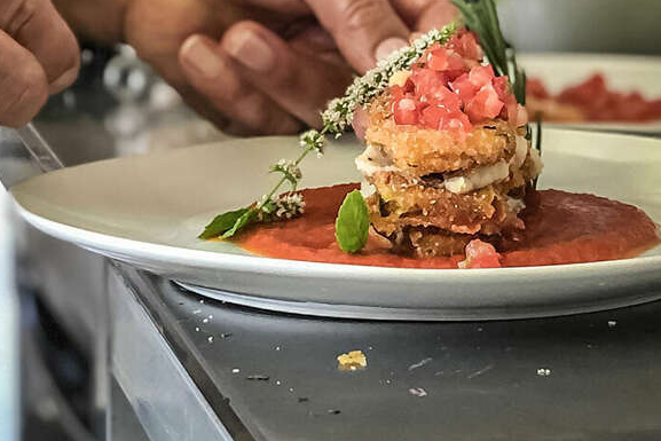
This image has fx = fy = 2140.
The distance from the camera to the crispy breaded slice at (x=447, y=207) is 31 inches.
The distance between the lens and the diced tomato on sauce at (x=604, y=101) is 44 inches.
distance from the crispy breaded slice at (x=447, y=207) to the diced tomato on sauce at (x=604, y=101) is roughly 13 inches
The scene depth at the flowering herb sprig at (x=319, y=141) is 33 inches.
The photo places the point at (x=230, y=301) at a depth of 30 inches.
Of the point at (x=591, y=310) and the point at (x=167, y=170), the one in front from the camera's view is the point at (x=591, y=310).
The point at (x=459, y=180) is at a depth of 31 inches.
